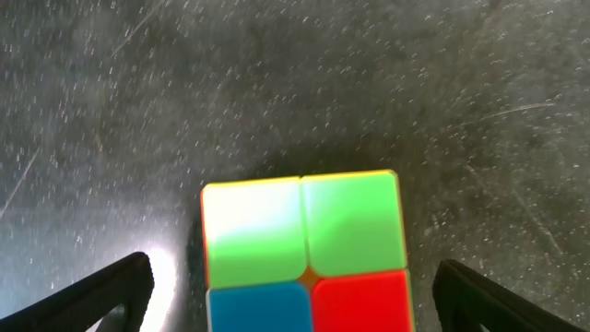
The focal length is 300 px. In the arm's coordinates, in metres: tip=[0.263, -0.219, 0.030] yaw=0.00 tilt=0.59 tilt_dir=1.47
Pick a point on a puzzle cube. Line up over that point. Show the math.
Puzzle cube: at (306, 230)
Going straight down, the gripper lands at: (294, 261)
Error right in the picture ≈ 0.001 m
Error up in the picture ≈ 0.013 m
Picture right, in the arm's axes = (cos(yaw), sin(yaw)) = (cos(0.00), sin(0.00)) = (1.000, 0.000)
Picture up, in the arm's axes = (-sin(yaw), cos(yaw)) = (0.000, 1.000)
Move = error right × picture right + error up × picture up = 0.001 × (1.000, 0.000) + 0.013 × (0.000, 1.000) = (0.001, 0.013) m
Goal = tip + move = (0.263, -0.219) + (0.001, 0.013) = (0.264, -0.206) m
Distance to move = √(0.001² + 0.013²) = 0.013 m
Lined up already (within 0.02 m)? 0.013 < 0.02, so yes
